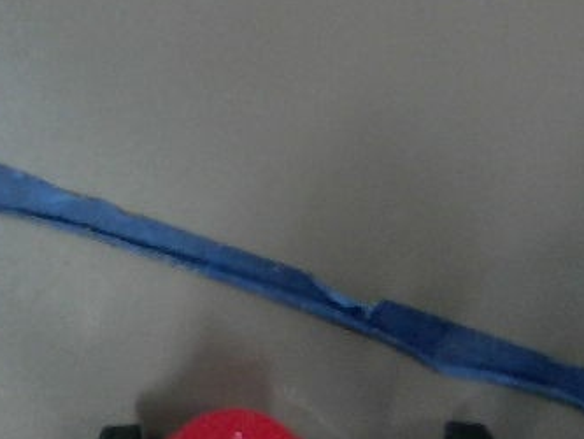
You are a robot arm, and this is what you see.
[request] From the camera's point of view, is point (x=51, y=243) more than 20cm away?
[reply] No.
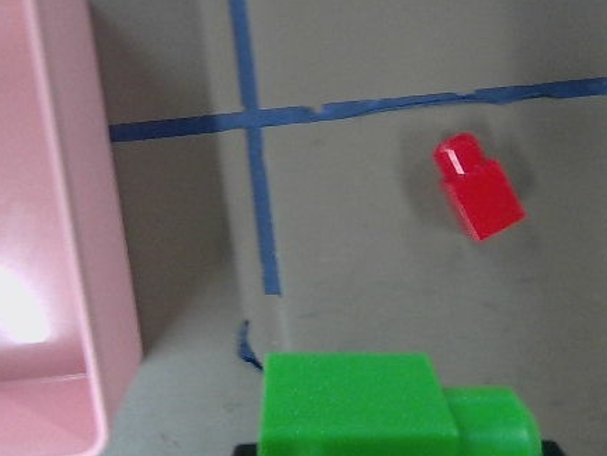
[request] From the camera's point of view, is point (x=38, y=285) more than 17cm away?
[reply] Yes.
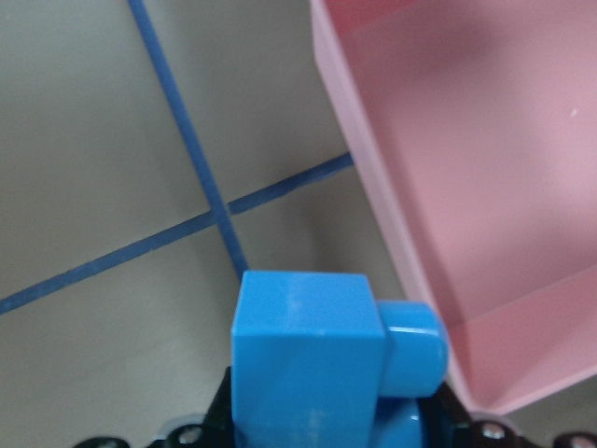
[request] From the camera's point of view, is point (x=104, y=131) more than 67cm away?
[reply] No.
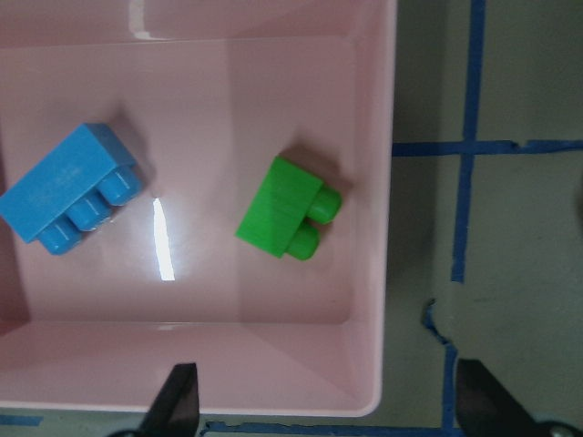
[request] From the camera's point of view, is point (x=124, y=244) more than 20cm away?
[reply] Yes.
